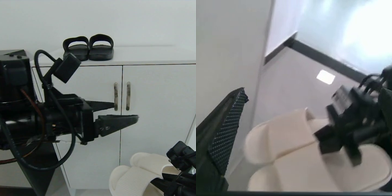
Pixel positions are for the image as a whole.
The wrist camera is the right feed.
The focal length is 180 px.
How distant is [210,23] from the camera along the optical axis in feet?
0.77

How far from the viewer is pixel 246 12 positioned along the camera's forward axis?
12.13 inches

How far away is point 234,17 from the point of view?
28.3 cm

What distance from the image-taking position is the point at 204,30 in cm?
23.0

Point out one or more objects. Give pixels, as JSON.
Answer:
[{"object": "pale floor", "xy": [298, 70]}]
